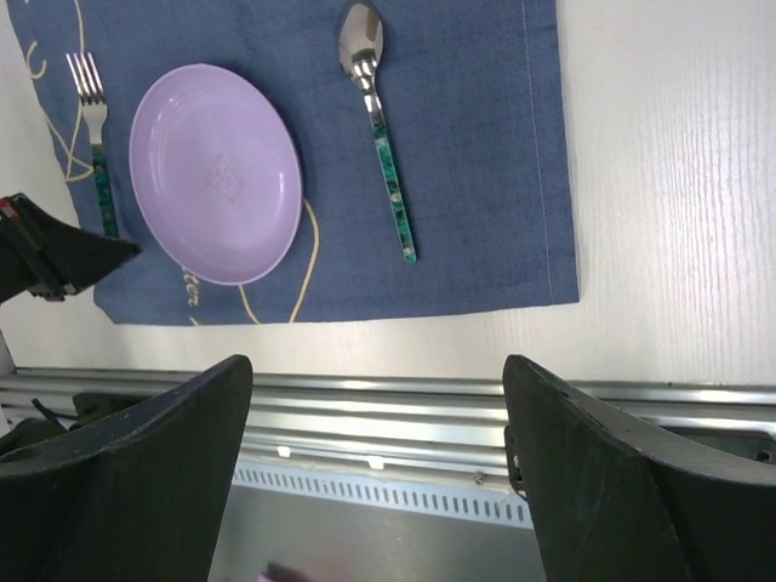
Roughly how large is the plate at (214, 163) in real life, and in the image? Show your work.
True size ≈ 19.8 cm
Opposite edges: (180, 68), (251, 280)
Size in the image = √((251 - 180)² + (280 - 68)²) = 224 px
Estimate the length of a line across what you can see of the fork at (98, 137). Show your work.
True size ≈ 17.3 cm
Opposite edges: (80, 54), (117, 222)
Size in the image = √((117 - 80)² + (222 - 54)²) = 172 px
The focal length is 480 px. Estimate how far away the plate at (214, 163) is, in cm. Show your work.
Depth = focal length · true size / size in the image = 480 · 19.8 / 224 = 42.4 cm
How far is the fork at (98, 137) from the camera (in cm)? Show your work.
Depth = focal length · true size / size in the image = 480 · 17.3 / 172 = 48.3 cm
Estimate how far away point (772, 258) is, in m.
0.316
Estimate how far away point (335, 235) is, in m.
0.435
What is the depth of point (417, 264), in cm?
41.3
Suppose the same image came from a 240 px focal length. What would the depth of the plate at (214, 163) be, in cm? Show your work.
Depth = focal length · true size / size in the image = 240 · 19.8 / 224 = 21.2 cm
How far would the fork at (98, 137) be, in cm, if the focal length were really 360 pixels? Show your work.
Depth = focal length · true size / size in the image = 360 · 17.3 / 172 = 36.2 cm
